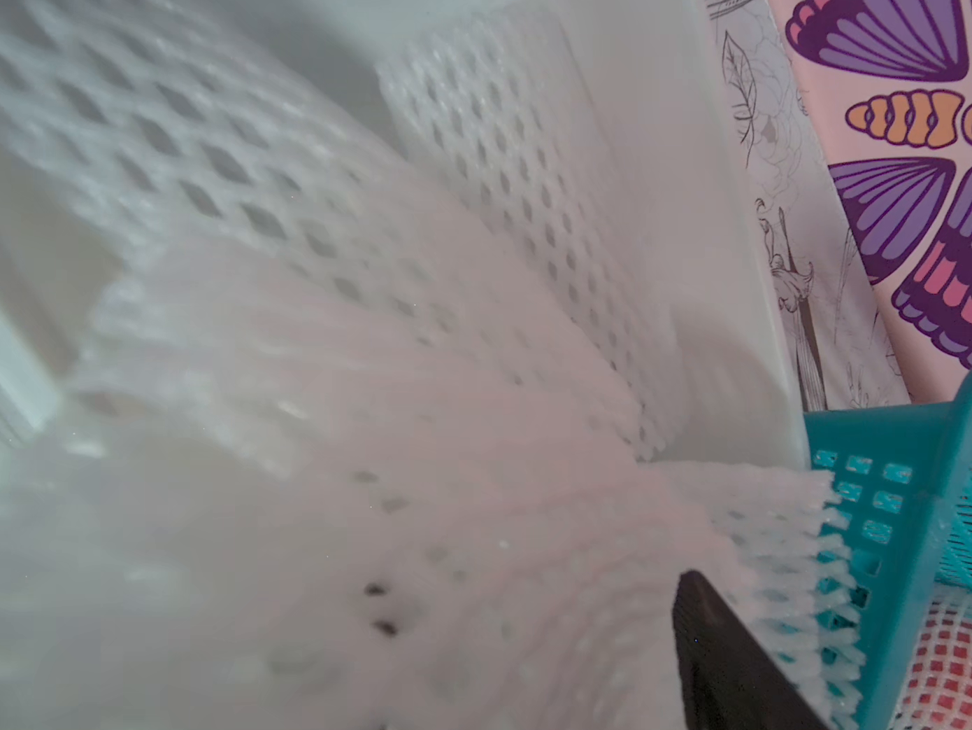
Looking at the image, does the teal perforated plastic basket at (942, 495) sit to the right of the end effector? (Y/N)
Y

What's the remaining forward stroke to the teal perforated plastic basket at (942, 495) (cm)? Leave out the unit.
4.5

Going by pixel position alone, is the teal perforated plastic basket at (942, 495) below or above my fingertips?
above

